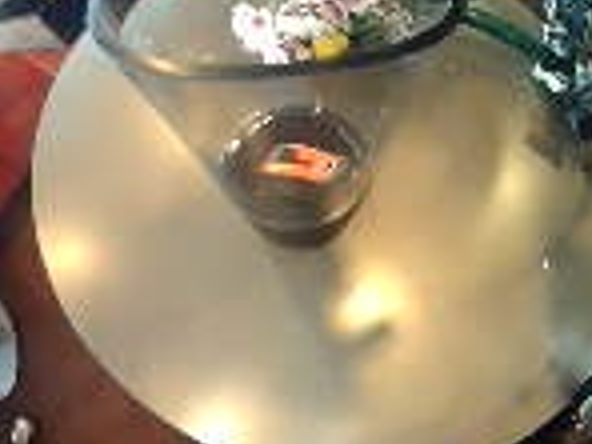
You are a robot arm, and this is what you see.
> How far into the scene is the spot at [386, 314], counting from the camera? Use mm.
299 mm
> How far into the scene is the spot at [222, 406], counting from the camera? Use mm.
274 mm
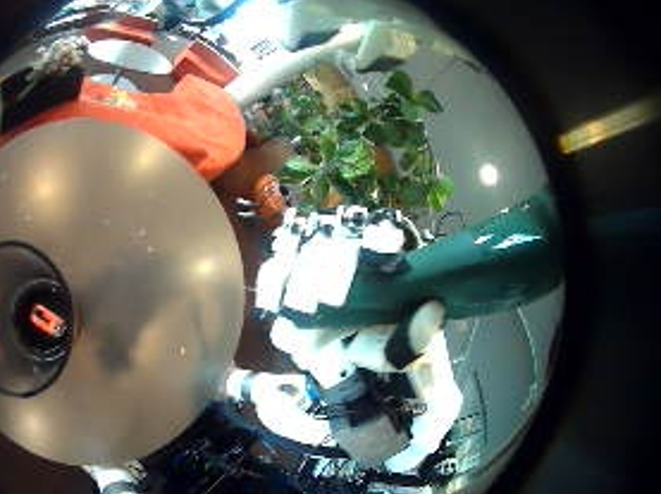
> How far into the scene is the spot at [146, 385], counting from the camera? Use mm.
151 mm
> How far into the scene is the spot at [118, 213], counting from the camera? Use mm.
202 mm
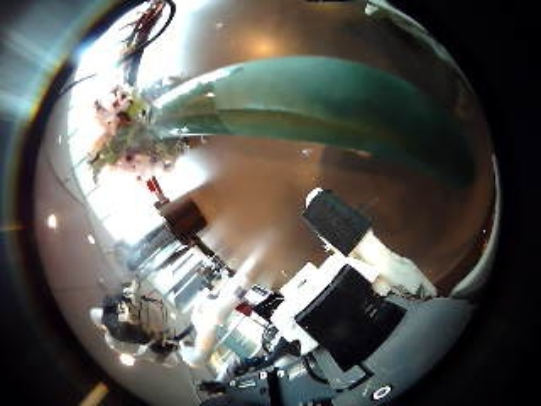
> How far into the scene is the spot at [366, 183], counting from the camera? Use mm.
74 mm
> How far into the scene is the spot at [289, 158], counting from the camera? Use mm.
98 mm
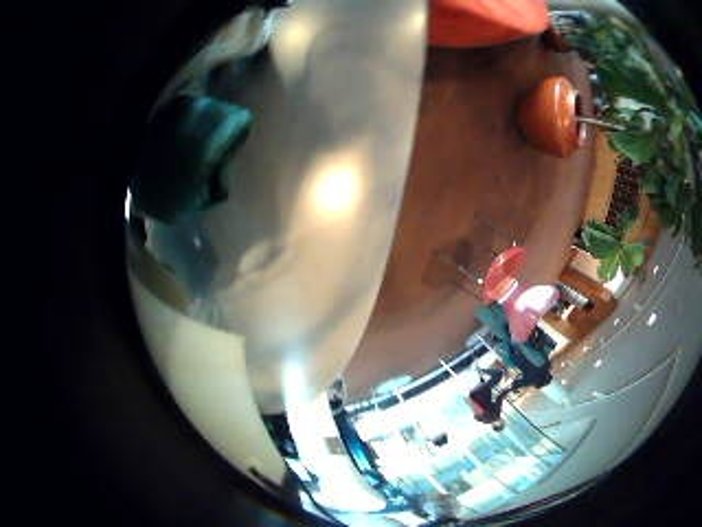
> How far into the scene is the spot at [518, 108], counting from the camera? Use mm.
1035 mm
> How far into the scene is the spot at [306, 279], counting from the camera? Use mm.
72 mm
